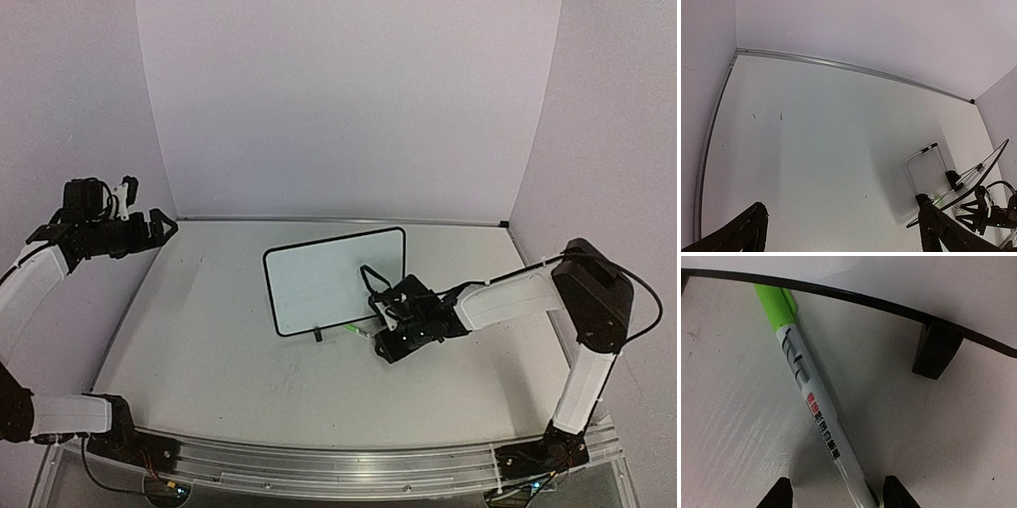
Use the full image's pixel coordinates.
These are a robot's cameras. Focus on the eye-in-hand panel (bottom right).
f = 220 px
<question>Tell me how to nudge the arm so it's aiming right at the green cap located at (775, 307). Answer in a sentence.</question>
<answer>You'd go 3.2 cm to the left and 7.4 cm up.</answer>
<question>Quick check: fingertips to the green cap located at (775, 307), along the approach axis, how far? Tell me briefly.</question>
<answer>Roughly 4.1 cm.</answer>
